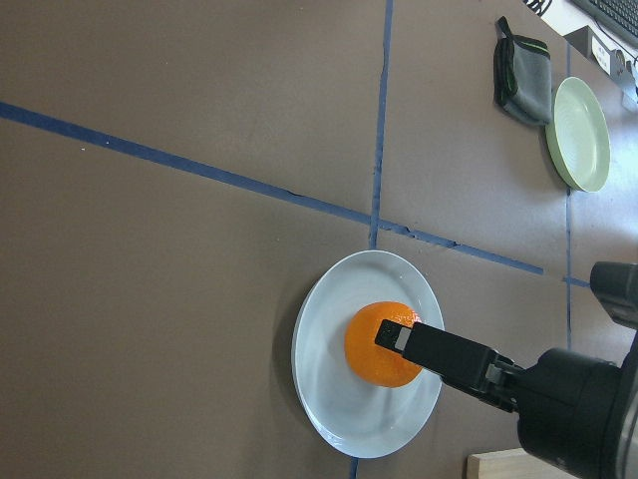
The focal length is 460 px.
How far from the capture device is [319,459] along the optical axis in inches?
15.91

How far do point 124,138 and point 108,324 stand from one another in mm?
132

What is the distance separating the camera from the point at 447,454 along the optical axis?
0.50 meters

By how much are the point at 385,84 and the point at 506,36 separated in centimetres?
27.0

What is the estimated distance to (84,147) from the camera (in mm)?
317

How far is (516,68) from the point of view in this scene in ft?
2.08

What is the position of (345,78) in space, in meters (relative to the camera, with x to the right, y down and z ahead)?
(0.026, -0.166, 0.469)

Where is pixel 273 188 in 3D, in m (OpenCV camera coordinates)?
(-0.040, -0.047, 0.404)

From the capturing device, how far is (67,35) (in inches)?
12.50

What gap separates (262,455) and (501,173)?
0.47 m

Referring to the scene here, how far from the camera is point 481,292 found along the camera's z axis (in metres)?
0.57

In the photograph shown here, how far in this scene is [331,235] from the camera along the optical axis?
43.8cm

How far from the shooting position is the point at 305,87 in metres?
0.44

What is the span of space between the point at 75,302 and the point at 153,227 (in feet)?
0.24

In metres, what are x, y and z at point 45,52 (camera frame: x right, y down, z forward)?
(-0.183, -0.127, 0.309)

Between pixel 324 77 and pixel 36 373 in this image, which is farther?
pixel 324 77

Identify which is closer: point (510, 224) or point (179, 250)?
point (179, 250)

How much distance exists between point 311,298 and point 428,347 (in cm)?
10.8

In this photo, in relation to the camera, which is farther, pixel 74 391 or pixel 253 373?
pixel 253 373

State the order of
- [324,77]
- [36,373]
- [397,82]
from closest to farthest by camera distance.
[36,373]
[324,77]
[397,82]

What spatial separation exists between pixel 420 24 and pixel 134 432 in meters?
0.52

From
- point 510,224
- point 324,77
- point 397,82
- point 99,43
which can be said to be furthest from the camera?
point 510,224

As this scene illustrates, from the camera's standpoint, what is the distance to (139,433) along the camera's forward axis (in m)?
0.32
